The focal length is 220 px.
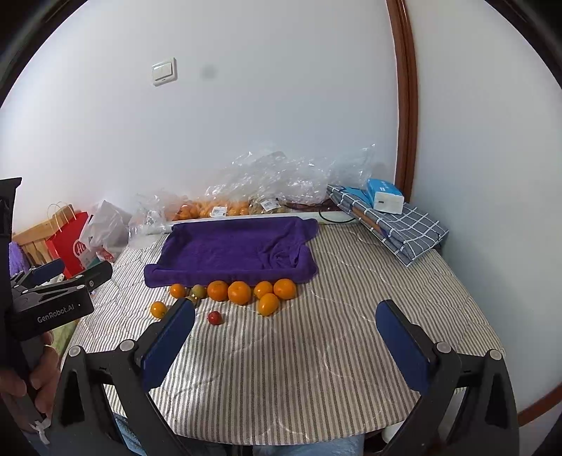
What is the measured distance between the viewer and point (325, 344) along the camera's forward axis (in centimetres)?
30.1

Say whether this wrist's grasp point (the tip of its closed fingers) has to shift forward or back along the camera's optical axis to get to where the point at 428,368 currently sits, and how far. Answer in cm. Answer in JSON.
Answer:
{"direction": "back", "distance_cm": 7.3}

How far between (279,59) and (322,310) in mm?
696

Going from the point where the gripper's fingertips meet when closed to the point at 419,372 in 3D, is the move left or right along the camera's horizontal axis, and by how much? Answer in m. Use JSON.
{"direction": "right", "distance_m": 0.051}

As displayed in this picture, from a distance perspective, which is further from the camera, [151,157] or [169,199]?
[151,157]

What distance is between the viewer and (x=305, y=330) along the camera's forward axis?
32.6 centimetres

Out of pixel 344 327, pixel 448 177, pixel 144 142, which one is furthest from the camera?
pixel 144 142

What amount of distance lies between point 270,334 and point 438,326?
29.6 centimetres

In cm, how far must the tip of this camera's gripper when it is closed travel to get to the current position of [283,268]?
27.5

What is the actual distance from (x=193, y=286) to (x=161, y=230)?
0.259m

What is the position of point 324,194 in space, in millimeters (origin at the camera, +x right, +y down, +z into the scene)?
(110, -123, 594)

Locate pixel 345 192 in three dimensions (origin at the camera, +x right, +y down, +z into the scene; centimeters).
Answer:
(16.8, -12.8, 57.5)

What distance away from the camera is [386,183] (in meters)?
0.596

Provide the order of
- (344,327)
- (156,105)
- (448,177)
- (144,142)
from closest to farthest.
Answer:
(344,327), (448,177), (156,105), (144,142)

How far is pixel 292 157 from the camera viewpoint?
0.675m

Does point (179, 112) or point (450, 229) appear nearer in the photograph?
point (450, 229)

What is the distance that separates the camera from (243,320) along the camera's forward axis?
349 millimetres

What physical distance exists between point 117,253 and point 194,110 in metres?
0.584

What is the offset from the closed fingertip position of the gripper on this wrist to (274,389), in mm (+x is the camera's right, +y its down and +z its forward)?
(-15, 171, 115)

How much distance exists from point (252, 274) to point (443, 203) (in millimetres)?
570

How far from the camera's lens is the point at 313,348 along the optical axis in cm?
29.8

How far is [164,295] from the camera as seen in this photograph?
40.0cm

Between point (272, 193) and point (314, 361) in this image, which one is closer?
point (314, 361)

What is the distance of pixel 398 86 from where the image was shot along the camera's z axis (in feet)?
1.762

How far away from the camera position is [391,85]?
1.771 ft

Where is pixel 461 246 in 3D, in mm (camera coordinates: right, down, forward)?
(475, 20, 441)

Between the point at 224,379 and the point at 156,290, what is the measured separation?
26.8 centimetres
